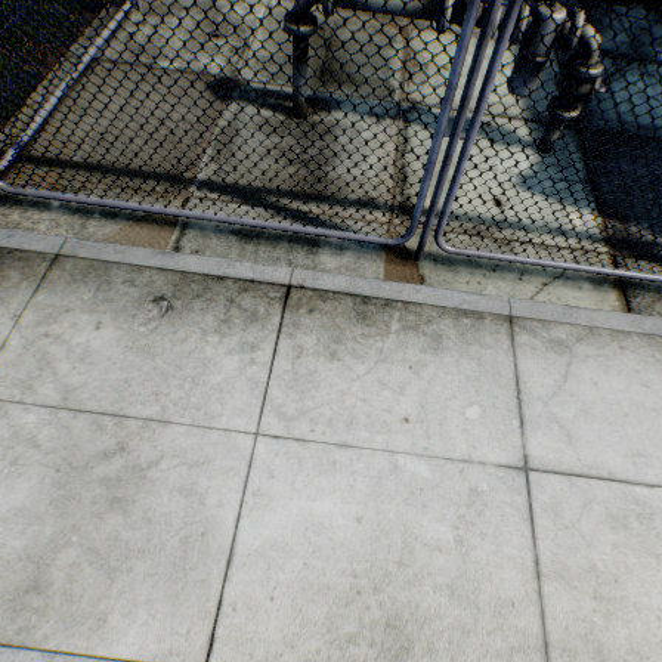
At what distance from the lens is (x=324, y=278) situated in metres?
4.03

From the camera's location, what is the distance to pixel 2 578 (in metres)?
2.62

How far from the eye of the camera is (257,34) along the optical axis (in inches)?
249

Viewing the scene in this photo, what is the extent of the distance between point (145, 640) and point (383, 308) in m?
2.72

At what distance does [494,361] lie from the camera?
12.0 ft

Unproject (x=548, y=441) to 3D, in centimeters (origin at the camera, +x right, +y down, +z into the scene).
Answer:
(155, 79, 328)

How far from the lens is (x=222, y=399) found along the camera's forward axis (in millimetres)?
3323

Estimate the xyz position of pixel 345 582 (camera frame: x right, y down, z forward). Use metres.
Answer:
(0.09, 1.48, 2.69)

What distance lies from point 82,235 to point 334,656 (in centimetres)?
373

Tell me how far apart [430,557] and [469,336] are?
5.68 feet

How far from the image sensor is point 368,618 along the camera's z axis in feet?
8.50

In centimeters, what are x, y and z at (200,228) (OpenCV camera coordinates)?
(-115, -90, 427)

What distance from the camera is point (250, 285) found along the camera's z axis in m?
3.93

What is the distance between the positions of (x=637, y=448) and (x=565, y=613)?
1.32 meters

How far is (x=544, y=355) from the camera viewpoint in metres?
3.70

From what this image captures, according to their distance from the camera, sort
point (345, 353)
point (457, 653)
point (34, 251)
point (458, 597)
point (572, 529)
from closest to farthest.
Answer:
point (457, 653) → point (458, 597) → point (572, 529) → point (345, 353) → point (34, 251)

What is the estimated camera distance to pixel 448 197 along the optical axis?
3.62 m

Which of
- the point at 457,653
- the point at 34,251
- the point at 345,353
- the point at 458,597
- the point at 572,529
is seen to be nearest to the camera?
the point at 457,653

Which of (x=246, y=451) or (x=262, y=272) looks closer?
(x=246, y=451)

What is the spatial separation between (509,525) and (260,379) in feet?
6.36

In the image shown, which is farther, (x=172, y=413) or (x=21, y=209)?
(x=21, y=209)

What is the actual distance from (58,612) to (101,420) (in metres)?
1.14

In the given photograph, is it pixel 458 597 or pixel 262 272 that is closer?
pixel 458 597
